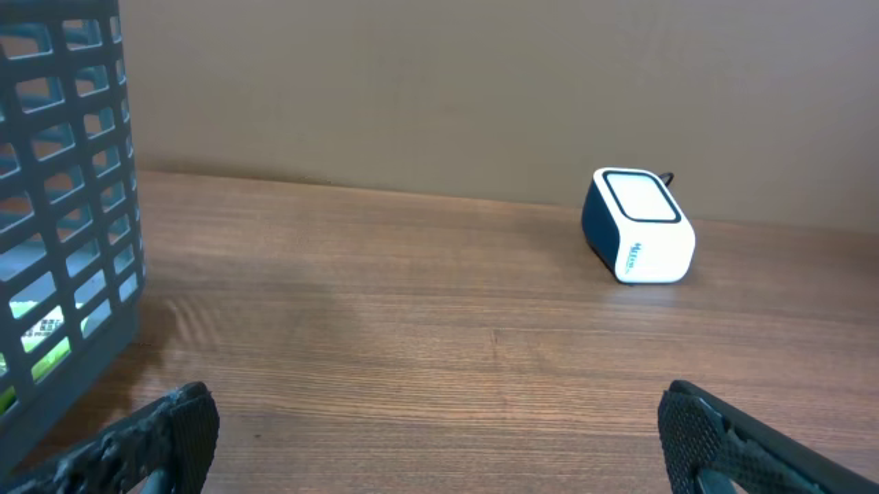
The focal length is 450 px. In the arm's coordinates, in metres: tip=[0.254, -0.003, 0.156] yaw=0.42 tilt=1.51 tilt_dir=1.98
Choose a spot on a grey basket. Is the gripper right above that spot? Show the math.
Grey basket: pixel (72, 244)
Spot straight below the gripper: below the picture
Error right in the picture ≈ -0.203 m
Error up in the picture ≈ 0.152 m
Picture right, in the arm's axes = (cos(yaw), sin(yaw)) = (cos(0.42), sin(0.42)) = (0.913, 0.408)
Picture up, in the arm's axes = (-sin(yaw), cos(yaw)) = (-0.408, 0.913)
Move = error right * picture right + error up * picture up = -0.203 * (0.913, 0.408) + 0.152 * (-0.408, 0.913) = (-0.247, 0.056) m
Target = tip + move = (0.254, -0.003) + (-0.247, 0.056) = (0.007, 0.053) m
Distance to move = sqrt((-0.247)^2 + 0.056^2) = 0.253 m
Lined up (within 0.02 m)? 0.253 >= 0.02, so no
